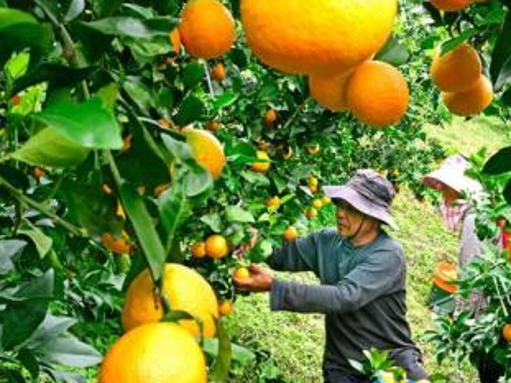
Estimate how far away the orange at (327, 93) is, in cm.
102.1
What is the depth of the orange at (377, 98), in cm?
96.4
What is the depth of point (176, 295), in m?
0.709
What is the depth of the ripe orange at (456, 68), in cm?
109.2
